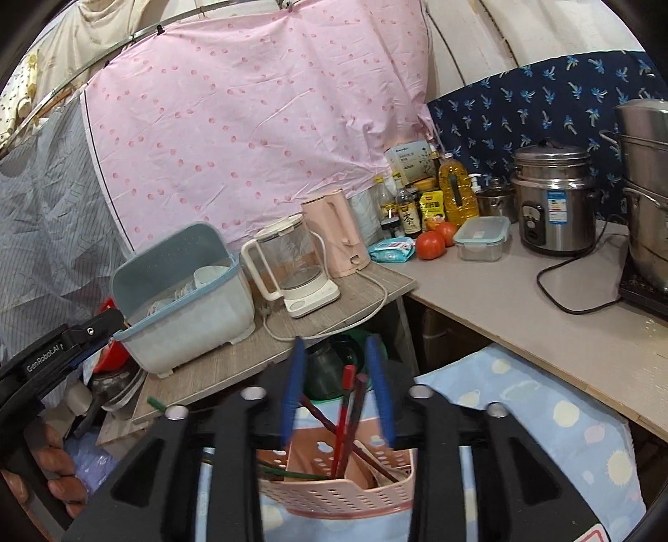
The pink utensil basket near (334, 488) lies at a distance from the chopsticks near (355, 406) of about 84 mm.
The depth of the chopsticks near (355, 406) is 194 mm.
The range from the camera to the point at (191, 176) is 672 mm.
